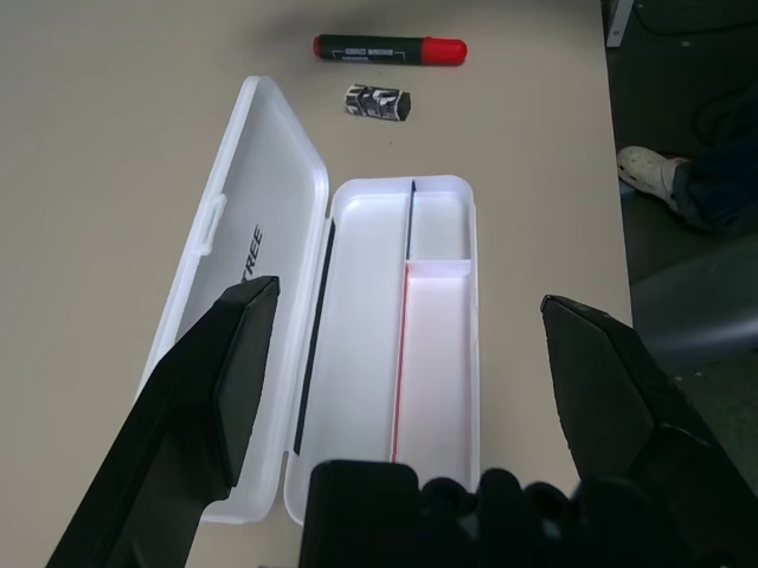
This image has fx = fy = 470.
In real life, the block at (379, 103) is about 0.048m long.
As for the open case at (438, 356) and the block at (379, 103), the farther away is the block.
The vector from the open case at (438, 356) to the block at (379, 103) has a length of 0.191m.
